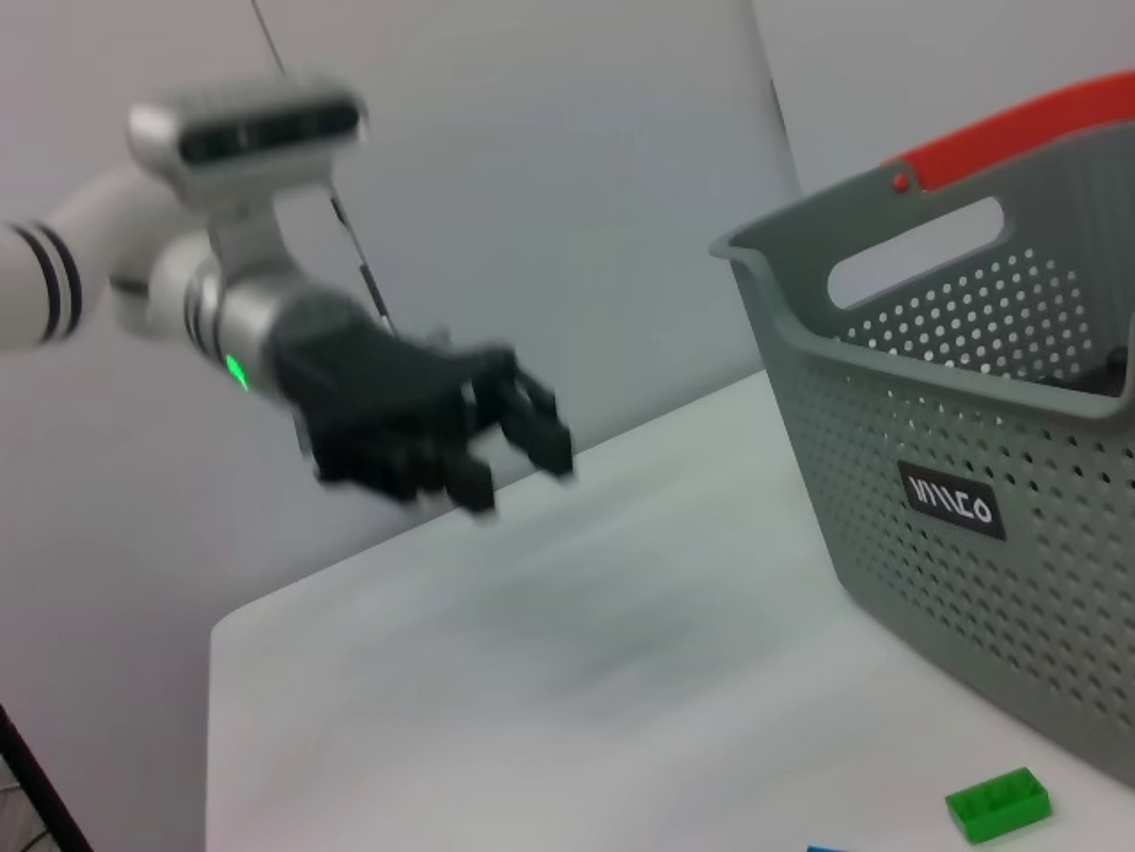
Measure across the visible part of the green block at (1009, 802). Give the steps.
Real size ≈ 3.4 cm
Opposite edges: (955, 823), (1045, 789)
Apparent size = √((1045 - 955)² + (823 - 789)²) = 96 px
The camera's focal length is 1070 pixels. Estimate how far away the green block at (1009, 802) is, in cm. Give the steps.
Distance = focal length × real size / apparent size = 1070 × 3.4 / 96 = 37.9 cm
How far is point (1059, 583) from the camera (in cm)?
36.2
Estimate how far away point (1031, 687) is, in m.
0.407
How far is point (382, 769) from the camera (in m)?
0.573
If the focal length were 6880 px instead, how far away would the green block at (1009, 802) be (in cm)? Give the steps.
Distance = focal length × real size / apparent size = 6880 × 3.4 / 96 = 243.7 cm
